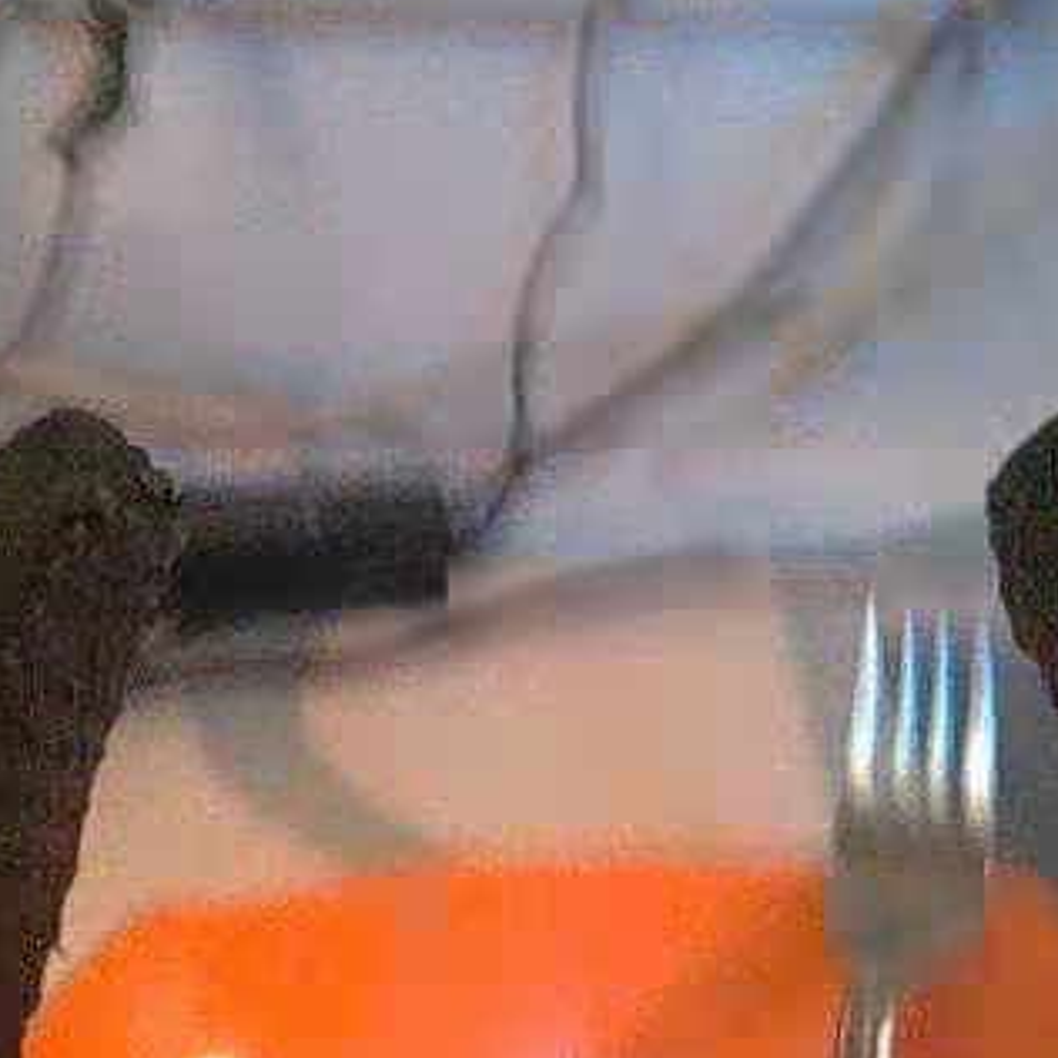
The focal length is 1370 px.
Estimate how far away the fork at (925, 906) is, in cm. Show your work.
True span ≈ 2.4 cm
Endpoints: (827, 896), (980, 913)
Span in the image = √((980 − 827)² + (913 − 896)²) = 154 px
Depth = focal length × true span ÷ span in the image = 1370 × 2.4 ÷ 154 = 21.4 cm
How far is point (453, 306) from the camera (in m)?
0.49
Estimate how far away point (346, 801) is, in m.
0.37
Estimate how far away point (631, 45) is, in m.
0.45
